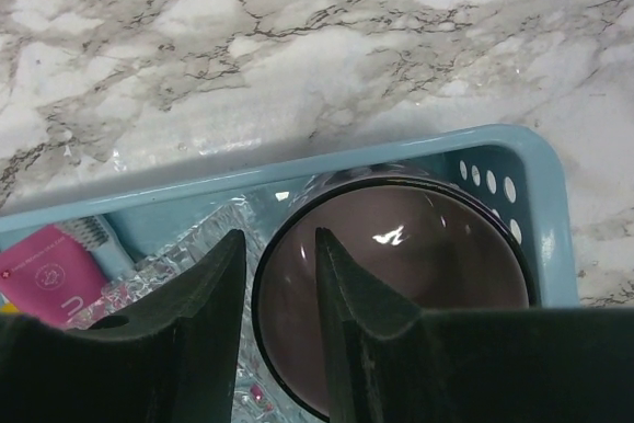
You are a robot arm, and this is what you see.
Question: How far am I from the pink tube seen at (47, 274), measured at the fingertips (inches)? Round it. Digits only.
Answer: 6

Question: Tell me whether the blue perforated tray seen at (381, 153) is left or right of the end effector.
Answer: right

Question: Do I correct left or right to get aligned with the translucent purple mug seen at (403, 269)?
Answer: right

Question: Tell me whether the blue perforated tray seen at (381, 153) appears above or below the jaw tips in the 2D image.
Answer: Above

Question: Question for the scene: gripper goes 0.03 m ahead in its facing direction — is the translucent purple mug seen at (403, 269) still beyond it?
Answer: Nope

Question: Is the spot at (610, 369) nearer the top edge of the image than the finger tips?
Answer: Nope

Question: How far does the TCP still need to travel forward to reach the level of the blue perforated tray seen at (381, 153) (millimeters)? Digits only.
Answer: 9

